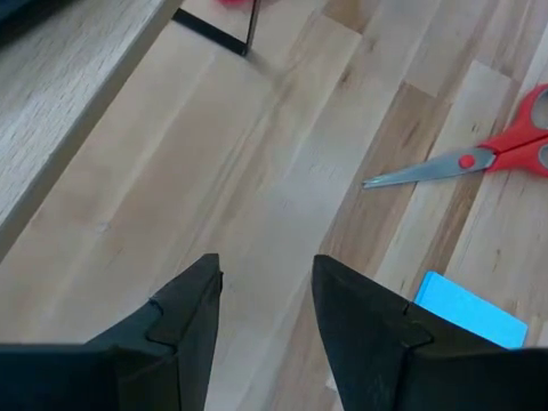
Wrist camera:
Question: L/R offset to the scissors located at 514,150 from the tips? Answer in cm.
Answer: right 19.7

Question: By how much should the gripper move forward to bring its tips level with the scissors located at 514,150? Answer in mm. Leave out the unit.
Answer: 180

